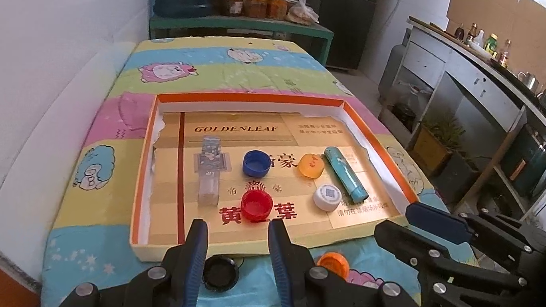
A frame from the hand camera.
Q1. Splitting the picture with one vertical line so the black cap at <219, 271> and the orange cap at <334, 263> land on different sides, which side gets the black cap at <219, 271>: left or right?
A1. left

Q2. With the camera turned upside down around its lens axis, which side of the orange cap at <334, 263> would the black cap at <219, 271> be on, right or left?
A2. right

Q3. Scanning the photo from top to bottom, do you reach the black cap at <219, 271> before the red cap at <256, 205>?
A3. no

